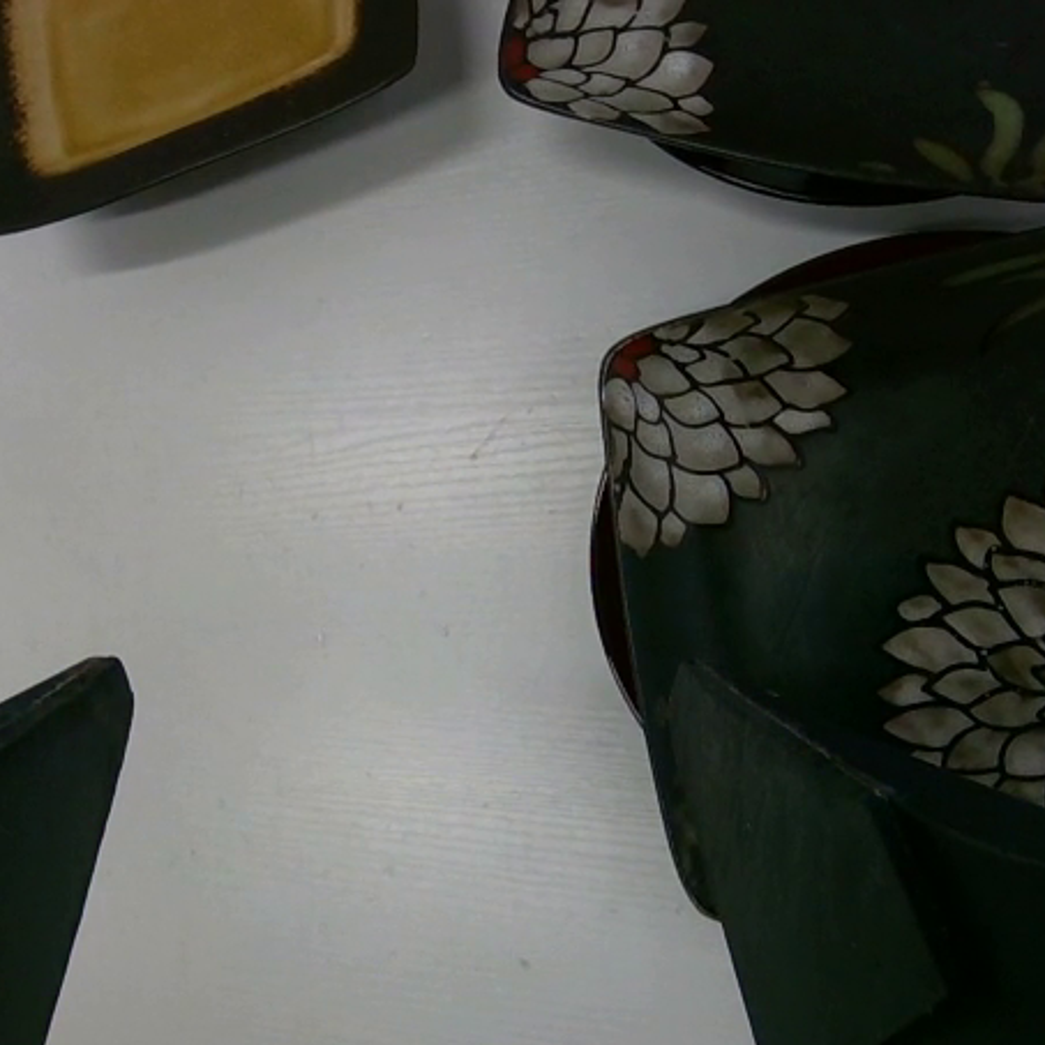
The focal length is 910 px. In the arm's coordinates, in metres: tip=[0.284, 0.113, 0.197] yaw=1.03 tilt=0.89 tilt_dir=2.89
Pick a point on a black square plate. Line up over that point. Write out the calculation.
Black square plate: at (181, 81)
Going straight down, the gripper lands at: (582, 599)
Offset right in the picture ~ -0.150 m
Offset up in the picture ~ 0.201 m
Picture right, in the arm's axes = (cos(yaw), sin(yaw)) = (cos(1.03), sin(1.03)) = (0.515, 0.857)
Picture up, in the arm's axes = (-sin(yaw), cos(yaw)) = (-0.857, 0.515)
Move = offset right * picture right + offset up * picture up = -0.150 * (0.515, 0.857) + 0.201 * (-0.857, 0.515) = (-0.250, -0.025) m
New position = tip + move = (0.284, 0.113) + (-0.250, -0.025) = (0.034, 0.088) m
Length of the move = sqrt((-0.250)**2 + (-0.025)**2) = 0.251 m
Already lined up (within 0.02 m)? 0.251 >= 0.02, so no
